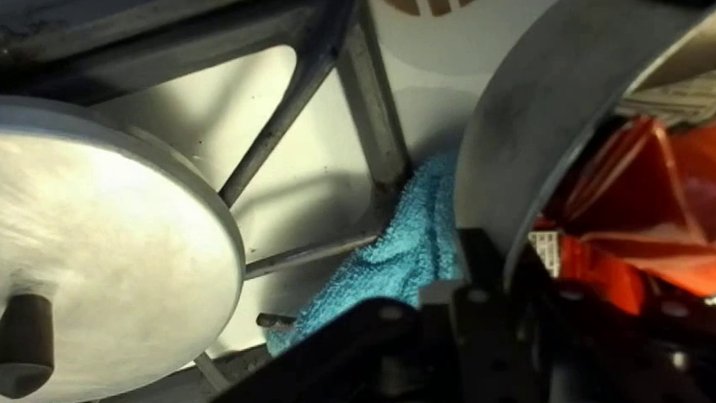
distance camera to pixel [338, 50] = 22 cm
farther-by the teal towel at pixel [394, 236] vs the silver lid at pixel [90, 223] = 6 cm
closer: pixel [176, 303] or pixel [527, 124] = pixel [527, 124]
